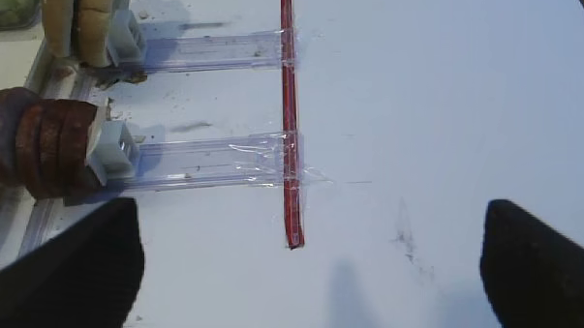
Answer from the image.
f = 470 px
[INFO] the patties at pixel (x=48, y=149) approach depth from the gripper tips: 0.16 metres.
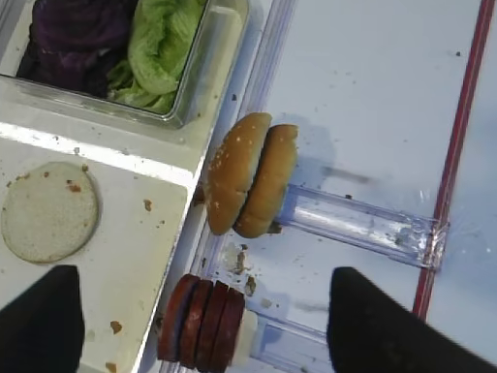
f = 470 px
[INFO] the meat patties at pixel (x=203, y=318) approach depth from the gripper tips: 0.17 metres.
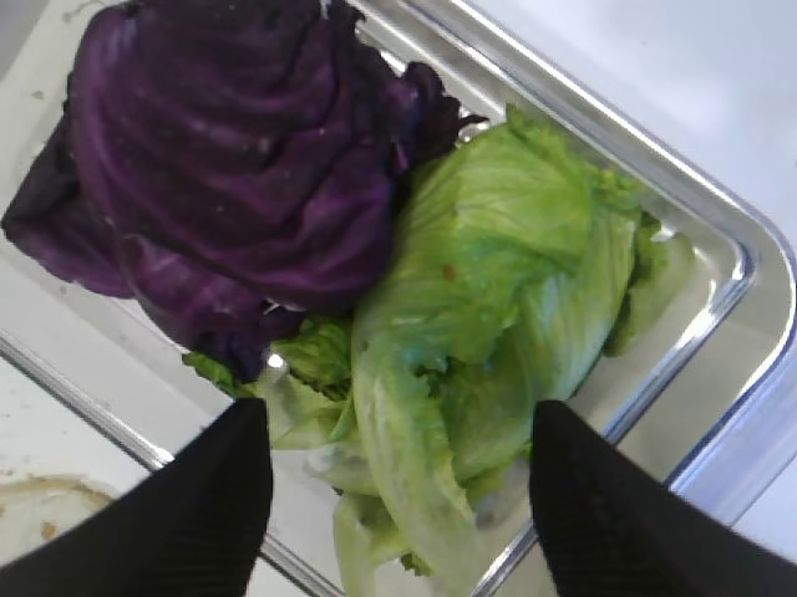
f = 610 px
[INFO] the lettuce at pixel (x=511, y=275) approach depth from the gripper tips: 0.04 metres.
